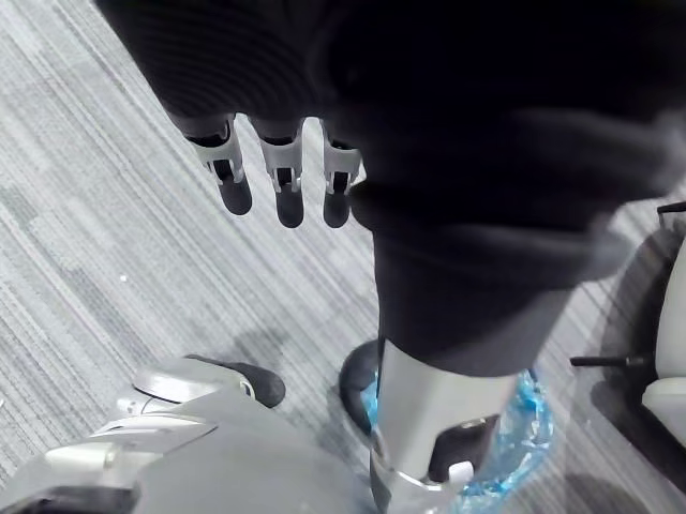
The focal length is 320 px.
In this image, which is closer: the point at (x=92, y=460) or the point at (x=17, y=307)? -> the point at (x=92, y=460)
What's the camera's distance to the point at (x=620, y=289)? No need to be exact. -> 828 mm
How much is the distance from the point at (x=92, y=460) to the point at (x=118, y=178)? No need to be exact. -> 552 mm
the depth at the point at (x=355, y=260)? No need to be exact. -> 636 mm
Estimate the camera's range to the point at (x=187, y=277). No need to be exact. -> 546 mm
